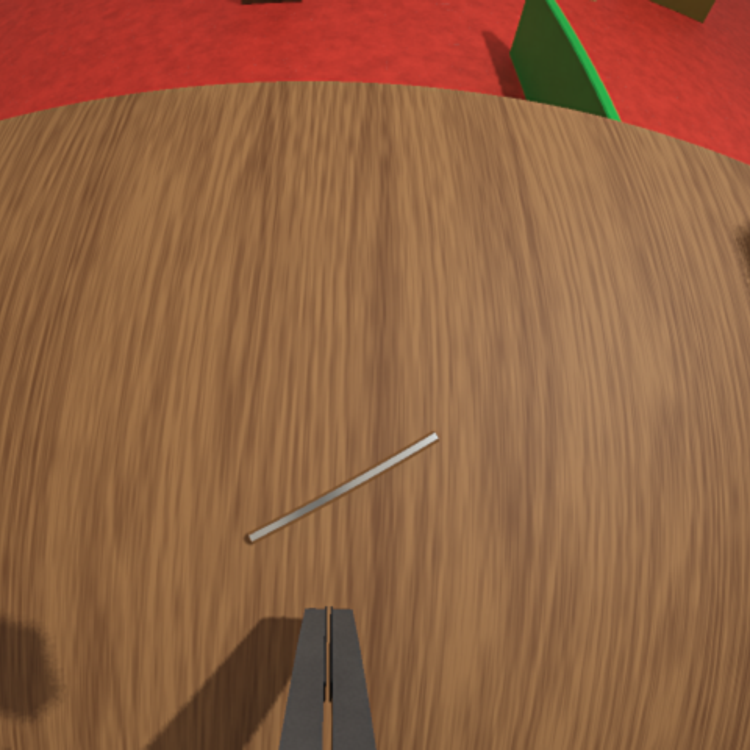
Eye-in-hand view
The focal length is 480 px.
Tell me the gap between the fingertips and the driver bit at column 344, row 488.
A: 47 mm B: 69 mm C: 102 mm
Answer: A
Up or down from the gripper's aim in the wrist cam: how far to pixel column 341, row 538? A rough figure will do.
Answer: up by 10 mm
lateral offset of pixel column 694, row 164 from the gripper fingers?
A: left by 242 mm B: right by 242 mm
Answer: B
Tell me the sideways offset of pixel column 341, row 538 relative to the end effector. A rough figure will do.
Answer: right by 4 mm
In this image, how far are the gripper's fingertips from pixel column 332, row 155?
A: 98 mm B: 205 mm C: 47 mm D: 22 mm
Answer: B
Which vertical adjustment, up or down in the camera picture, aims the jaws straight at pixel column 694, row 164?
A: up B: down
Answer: A
